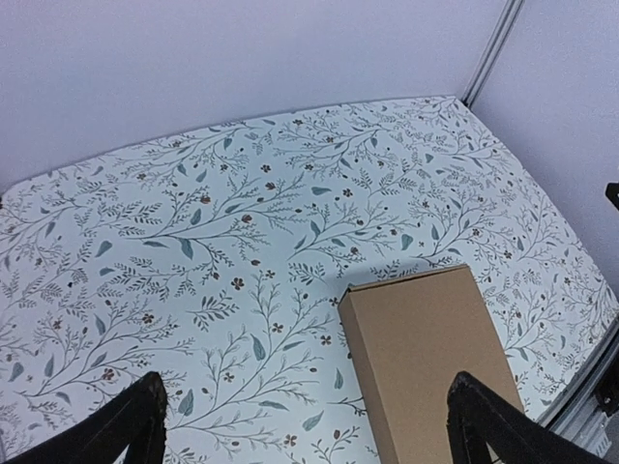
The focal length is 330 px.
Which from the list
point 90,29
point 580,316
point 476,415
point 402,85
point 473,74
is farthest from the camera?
point 473,74

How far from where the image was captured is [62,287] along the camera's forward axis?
1.229 ft

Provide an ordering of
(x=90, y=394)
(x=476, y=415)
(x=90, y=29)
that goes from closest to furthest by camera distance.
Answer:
1. (x=476, y=415)
2. (x=90, y=394)
3. (x=90, y=29)

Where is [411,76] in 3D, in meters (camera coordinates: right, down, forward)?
(0.251, -0.357, 0.705)

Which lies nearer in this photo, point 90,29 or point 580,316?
point 90,29

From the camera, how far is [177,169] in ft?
1.713

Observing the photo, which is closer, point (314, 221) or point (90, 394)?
point (90, 394)

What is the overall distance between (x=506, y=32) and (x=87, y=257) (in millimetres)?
1022

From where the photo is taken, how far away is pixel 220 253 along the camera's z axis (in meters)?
0.447

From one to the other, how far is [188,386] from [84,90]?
1.528ft

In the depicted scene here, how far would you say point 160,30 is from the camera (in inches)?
15.88

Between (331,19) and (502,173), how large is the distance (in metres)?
0.490

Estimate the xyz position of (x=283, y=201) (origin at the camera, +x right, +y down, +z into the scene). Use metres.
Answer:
(-0.035, -0.039, 0.512)

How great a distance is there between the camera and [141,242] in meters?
0.437

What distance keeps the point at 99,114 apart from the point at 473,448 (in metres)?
0.615

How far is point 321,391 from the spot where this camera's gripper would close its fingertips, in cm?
30.4

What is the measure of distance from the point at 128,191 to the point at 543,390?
73.5 centimetres

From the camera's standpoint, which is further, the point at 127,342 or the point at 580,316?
the point at 580,316

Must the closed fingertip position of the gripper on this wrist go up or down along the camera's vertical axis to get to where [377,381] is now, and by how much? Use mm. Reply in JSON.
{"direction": "down", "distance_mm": 111}

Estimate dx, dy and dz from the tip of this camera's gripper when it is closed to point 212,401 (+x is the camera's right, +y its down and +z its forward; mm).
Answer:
(-109, 150, 242)

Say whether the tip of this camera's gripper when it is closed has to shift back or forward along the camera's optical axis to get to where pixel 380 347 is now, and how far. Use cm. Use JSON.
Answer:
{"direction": "forward", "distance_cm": 24.7}

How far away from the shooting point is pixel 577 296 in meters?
0.488

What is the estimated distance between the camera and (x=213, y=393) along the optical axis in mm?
340

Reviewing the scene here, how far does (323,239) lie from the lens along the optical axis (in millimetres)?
483

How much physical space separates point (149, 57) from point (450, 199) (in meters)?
0.573

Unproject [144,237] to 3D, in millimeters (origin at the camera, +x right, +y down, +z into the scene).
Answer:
(-235, 16, 442)

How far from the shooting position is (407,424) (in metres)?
0.293
